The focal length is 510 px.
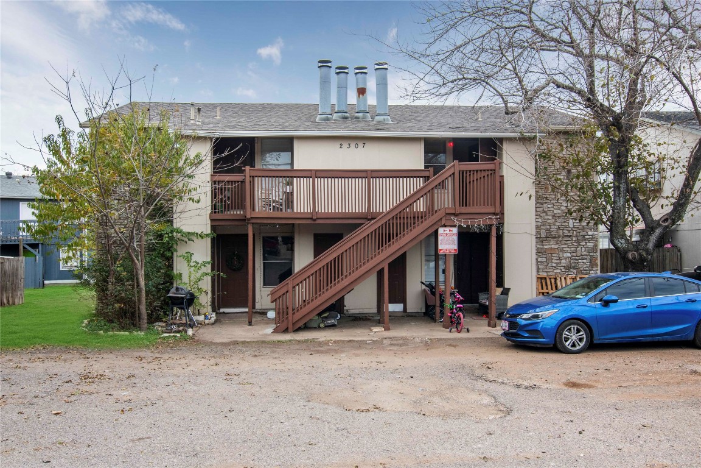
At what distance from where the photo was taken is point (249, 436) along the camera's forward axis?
210 inches

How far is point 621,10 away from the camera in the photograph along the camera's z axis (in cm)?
1137

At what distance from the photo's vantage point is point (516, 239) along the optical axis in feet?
49.6

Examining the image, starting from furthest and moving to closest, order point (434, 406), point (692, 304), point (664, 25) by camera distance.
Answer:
point (664, 25), point (692, 304), point (434, 406)

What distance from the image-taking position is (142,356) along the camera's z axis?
962cm

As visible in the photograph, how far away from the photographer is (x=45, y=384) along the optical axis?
7.51 m

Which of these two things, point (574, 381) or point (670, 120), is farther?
point (670, 120)

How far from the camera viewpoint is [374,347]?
1058 centimetres

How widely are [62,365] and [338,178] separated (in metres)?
7.71

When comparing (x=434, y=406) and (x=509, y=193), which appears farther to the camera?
(x=509, y=193)

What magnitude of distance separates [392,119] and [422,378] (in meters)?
10.7

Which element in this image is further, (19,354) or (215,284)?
(215,284)

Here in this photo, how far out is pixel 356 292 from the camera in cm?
1543

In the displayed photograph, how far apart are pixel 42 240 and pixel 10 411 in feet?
31.2

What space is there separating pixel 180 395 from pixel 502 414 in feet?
13.8

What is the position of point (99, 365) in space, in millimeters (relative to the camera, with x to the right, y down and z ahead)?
(-4340, 2278, 8766)

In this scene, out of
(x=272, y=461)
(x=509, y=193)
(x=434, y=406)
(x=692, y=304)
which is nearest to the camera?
(x=272, y=461)

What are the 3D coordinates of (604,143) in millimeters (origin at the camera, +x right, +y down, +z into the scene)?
(6053, -2153, 12078)

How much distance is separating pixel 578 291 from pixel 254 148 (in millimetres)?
10119

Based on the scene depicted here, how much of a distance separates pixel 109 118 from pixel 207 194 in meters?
3.17

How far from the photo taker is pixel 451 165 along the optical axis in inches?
497

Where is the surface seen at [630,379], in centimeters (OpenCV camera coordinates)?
(416, 216, 752)

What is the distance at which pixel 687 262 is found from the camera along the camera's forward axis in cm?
1773
